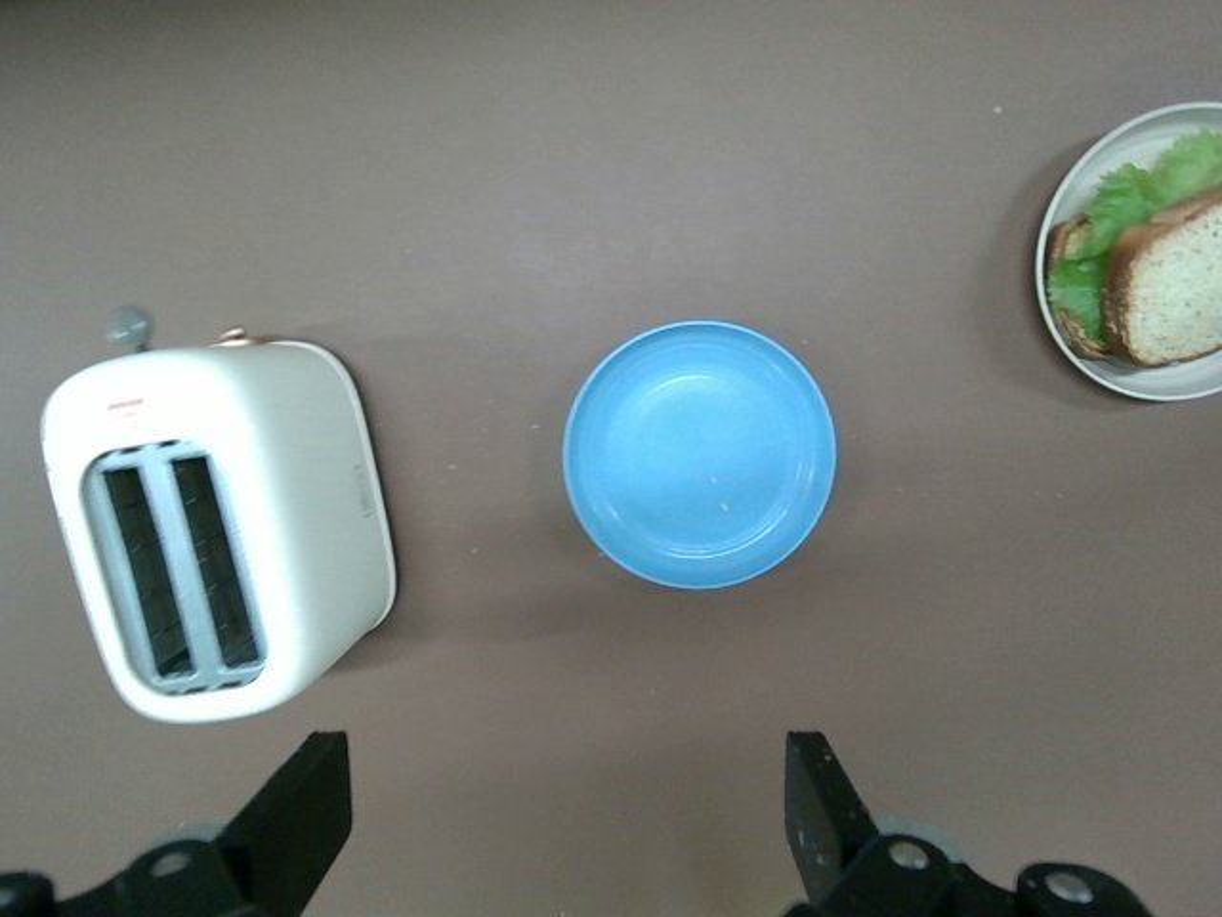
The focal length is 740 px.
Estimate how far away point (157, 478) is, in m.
0.419
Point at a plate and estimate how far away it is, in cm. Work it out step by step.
Position in the image: (697, 434)
Endpoints: (564, 454), (835, 454)
Size in pixels = 835 - 564 = 271 px
Actual size: about 19.8 cm
Distance = focal length * actual size / size in pixels = 740 * 19.8 / 271 = 54.1 cm
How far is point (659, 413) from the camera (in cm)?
55.2
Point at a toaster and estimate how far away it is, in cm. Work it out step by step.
Position in the image: (214, 472)
Endpoints: (180, 347), (270, 707)
Size in pixels = sqrt((270 - 180)^2 + (707 - 347)^2) = 371 px
Actual size: about 21.4 cm
Distance = focal length * actual size / size in pixels = 740 * 21.4 / 371 = 42.7 cm
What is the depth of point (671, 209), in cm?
53.5
